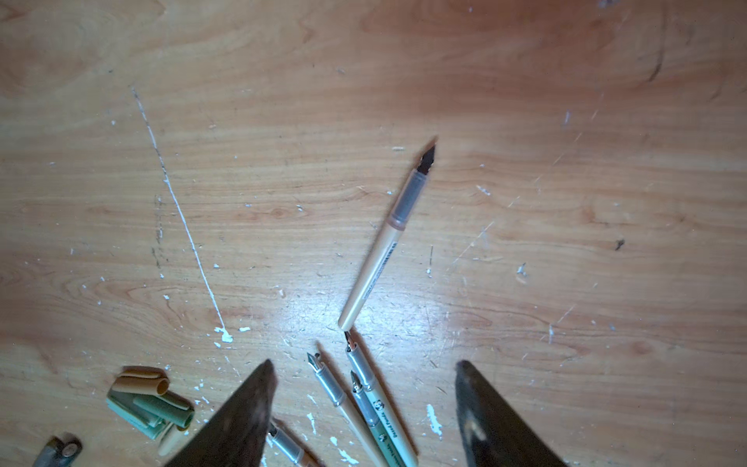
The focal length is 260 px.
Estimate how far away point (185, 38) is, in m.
0.151
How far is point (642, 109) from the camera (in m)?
0.118
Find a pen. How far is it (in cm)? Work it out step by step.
Position in the image: (392, 227)
Endpoints: (343, 330), (435, 141)
Size in the image = √((435 − 343)² + (330 − 141)²) = 210 px
True size ≈ 12.7 cm
Distance from the camera = focal length × true size / size in the image = 260 × 12.7 / 210 = 15.7 cm
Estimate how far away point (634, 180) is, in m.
0.126
